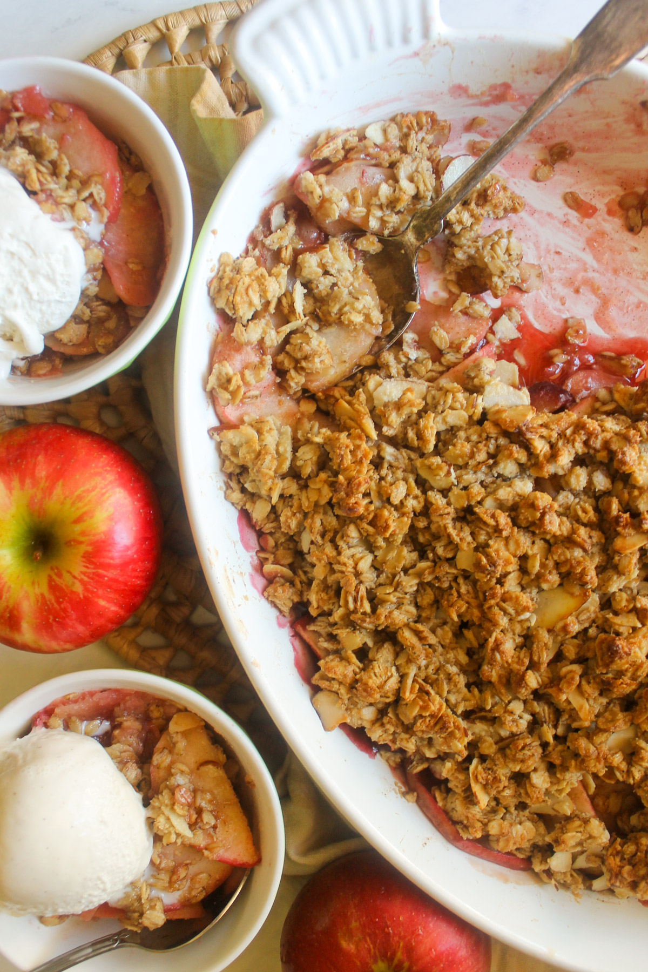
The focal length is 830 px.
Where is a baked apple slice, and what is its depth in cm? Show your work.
Pixel: (198, 795)
Edge pixels: (169, 723), (231, 865)
Span in pixels = sqrt((231 - 169)^2 + (865 - 723)^2) = 155 px
Actual span ≈ 5.8 cm
Depth = focal length * actual span / span in pixels = 830 * 5.8 / 155 = 31.1 cm
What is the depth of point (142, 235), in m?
0.305
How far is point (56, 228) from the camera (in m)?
0.283
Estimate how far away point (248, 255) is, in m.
0.309
